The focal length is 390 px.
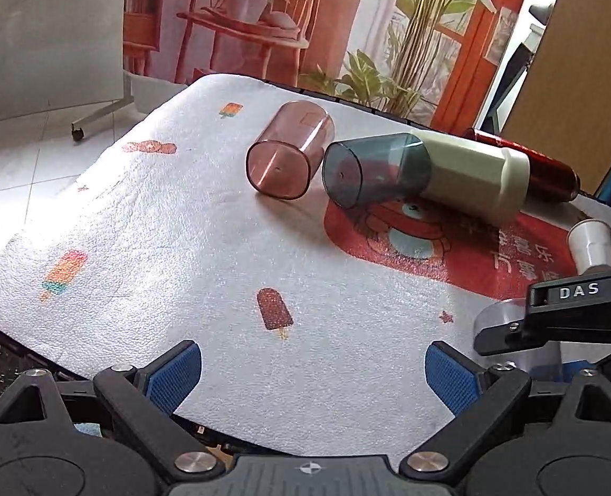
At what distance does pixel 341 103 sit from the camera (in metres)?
0.572

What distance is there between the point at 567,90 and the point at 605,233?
0.520 metres

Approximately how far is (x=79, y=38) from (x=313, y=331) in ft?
5.260

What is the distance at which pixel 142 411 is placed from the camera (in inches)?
2.97

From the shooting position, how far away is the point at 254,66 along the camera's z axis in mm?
1068

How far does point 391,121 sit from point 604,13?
22.86 inches

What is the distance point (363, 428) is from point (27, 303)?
24.6 cm

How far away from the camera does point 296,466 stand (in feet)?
0.195

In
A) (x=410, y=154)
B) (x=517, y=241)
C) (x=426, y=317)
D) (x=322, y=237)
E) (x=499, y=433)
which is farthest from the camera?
(x=517, y=241)

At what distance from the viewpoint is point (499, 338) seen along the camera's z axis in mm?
207

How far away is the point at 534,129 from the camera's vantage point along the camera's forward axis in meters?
0.798

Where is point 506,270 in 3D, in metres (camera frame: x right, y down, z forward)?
(0.205, 0.022, 0.366)

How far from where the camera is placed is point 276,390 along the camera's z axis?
233 millimetres

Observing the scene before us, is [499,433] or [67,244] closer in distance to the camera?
[499,433]

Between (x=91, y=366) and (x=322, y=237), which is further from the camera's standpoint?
(x=322, y=237)

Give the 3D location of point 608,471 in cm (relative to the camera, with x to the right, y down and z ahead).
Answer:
(5.3, 3.9, 4.5)

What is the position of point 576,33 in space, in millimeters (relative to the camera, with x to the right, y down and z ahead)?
(589, -473, 617)

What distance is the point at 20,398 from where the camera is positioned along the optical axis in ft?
0.241

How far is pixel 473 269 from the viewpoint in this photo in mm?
353

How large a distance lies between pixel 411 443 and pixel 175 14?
1289 millimetres

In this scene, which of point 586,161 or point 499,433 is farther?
point 586,161

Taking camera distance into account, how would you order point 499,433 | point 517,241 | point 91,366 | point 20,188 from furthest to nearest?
point 20,188, point 517,241, point 91,366, point 499,433

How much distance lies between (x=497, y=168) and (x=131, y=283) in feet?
1.146
